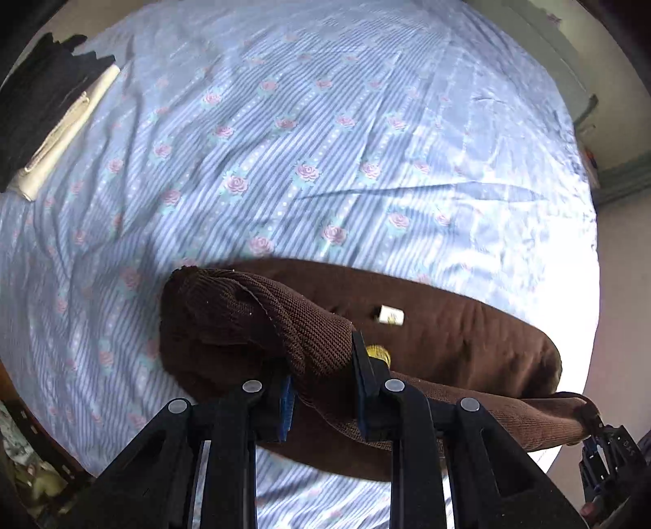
Guess how far the brown knit pants @ <467, 337> is from the lens. Give it in cm.
Answer: 22.7 cm
Tell me how far into the scene the spot at pixel <269, 77> sits, measured from the camera. Give it in cm.
Answer: 24.6 cm
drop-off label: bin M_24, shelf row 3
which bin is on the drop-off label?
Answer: M_24
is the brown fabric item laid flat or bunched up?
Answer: It's bunched up, with part of it folded over itself.
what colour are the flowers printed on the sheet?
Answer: pink
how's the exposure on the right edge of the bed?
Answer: overexposed, washed out to white
